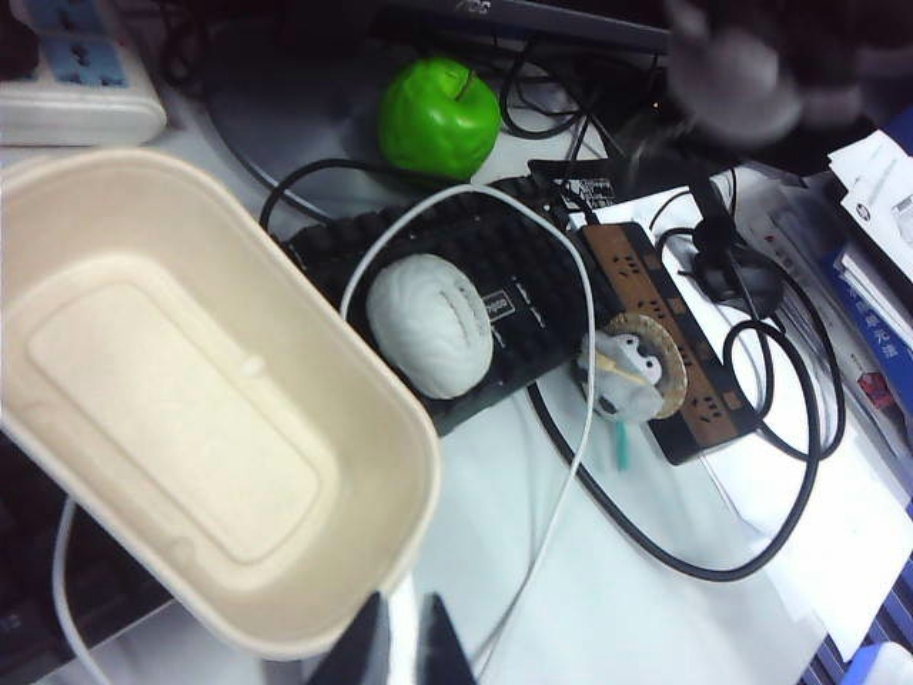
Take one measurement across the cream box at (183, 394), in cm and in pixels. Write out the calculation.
Real size ≈ 11.0 cm
Opposite edges: (70, 496), (308, 282)
Size in the image = √((308 − 70)² + (496 − 282)²) = 320 px
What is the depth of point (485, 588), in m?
0.342
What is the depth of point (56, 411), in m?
0.231
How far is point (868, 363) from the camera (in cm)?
68.5
